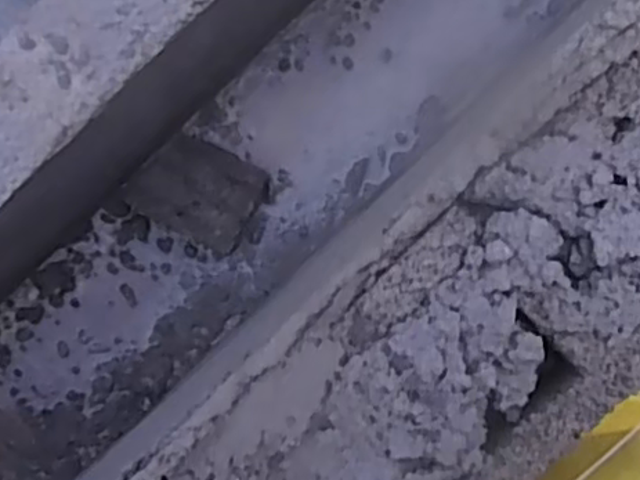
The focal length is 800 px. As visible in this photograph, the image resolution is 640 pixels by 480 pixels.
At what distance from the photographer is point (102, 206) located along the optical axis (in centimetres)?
97.9

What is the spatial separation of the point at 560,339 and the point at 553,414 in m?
0.028

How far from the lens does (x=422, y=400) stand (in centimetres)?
28.7

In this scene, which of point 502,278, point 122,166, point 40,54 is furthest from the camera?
point 122,166

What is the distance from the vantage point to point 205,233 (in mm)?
937

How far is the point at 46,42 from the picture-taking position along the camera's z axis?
2.204 ft

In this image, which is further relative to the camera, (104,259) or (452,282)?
(104,259)

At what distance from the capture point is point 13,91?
67.6 cm

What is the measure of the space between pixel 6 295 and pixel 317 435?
798mm

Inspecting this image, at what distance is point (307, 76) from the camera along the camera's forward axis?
0.966 meters

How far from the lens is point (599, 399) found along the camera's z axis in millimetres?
283

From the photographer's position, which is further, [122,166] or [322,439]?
[122,166]

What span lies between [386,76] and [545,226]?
2.357 ft

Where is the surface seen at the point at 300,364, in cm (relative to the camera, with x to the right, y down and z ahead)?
(-0.7, 4.6, 28.9)

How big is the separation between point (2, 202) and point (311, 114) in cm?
40.4

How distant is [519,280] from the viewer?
28.1 centimetres

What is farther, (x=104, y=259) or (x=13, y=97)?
(x=104, y=259)

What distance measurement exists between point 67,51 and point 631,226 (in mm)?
529

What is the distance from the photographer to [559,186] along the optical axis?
0.280 m

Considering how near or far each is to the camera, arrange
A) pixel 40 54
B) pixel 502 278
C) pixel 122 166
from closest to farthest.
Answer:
pixel 502 278 < pixel 40 54 < pixel 122 166

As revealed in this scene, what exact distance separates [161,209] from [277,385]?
683mm

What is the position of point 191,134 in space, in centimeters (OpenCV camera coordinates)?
(-15.1, -12.3, 96.8)

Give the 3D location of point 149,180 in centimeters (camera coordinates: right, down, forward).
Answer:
(-19.6, -6.7, 94.7)
